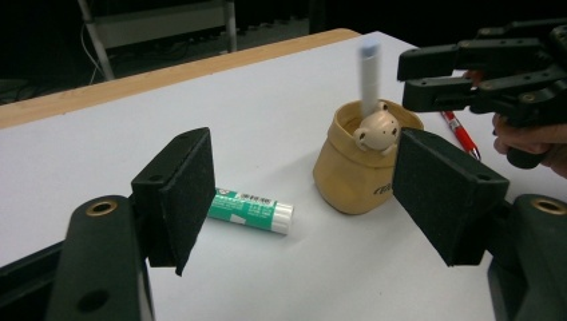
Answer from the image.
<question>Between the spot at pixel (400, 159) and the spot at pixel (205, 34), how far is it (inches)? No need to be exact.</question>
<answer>93 inches</answer>
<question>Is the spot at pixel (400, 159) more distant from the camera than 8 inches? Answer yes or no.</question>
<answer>No</answer>
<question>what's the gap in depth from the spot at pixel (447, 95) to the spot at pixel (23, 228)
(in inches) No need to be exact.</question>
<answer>2 inches</answer>
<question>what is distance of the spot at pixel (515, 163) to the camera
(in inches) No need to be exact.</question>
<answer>10 inches</answer>
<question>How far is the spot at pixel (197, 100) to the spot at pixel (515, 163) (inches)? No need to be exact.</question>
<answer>14 inches</answer>
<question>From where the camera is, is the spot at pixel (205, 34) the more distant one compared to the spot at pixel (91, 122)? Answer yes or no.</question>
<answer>Yes</answer>
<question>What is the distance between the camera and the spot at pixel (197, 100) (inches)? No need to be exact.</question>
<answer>15 inches</answer>
